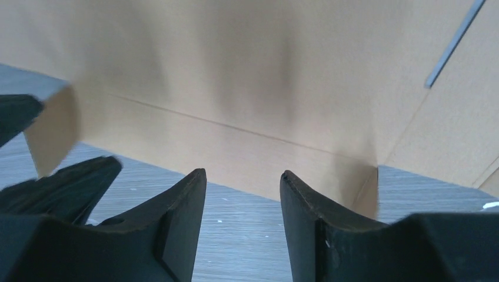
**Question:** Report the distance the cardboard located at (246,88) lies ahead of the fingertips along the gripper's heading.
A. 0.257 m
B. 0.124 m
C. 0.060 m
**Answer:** C.

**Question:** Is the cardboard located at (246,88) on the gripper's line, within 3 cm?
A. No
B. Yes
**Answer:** B.

